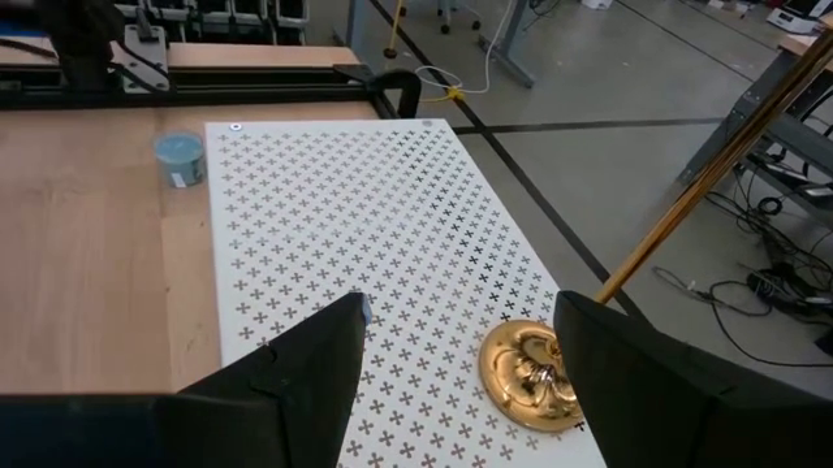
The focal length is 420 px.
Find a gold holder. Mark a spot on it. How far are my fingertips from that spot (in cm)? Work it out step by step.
Where the fingertips would meet: pixel (459, 309), depth ≈ 10.9 cm
Gold holder: pixel (527, 385), depth ≈ 22.5 cm
Ahead = object depth - fingertip depth = 22.5 - 10.9 = 11.6 cm
Right of the fingertips ≈ 4.8 cm
Down from the fingertips ≈ 6.1 cm
Total distance = √(ahead² + right² + down²) = √(11.6² + 4.8² + 6.1²) = 14.0 cm
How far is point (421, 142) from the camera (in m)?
0.379
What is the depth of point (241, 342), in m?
0.218
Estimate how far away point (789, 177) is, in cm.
217.5
